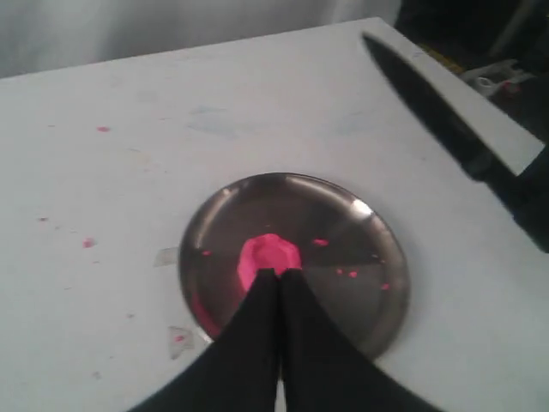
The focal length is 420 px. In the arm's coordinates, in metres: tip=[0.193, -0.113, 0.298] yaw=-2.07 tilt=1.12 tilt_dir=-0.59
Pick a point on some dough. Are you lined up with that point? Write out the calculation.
Dough: at (270, 253)
Where the gripper would land, going straight down: below the picture
Gap right in the picture ≈ 0.043 m
Gap up in the picture ≈ 0.197 m
Picture right, in the arm's axes = (cos(yaw), sin(yaw)) = (cos(-2.07), sin(-2.07)) = (-0.479, -0.878)
Picture up, in the arm's axes = (-sin(yaw), cos(yaw)) = (0.878, -0.479)
Move = gap right × picture right + gap up × picture up = 0.043 × (-0.479, -0.878) + 0.197 × (0.878, -0.479) = (0.152, -0.132) m
Target = tip + move = (0.193, -0.113) + (0.152, -0.132) = (0.345, -0.245) m
Length of the move = √(0.152² + (-0.132)²) = 0.201 m
Lined up (within 0.02 m)? 0.201 ≥ 0.02, so no
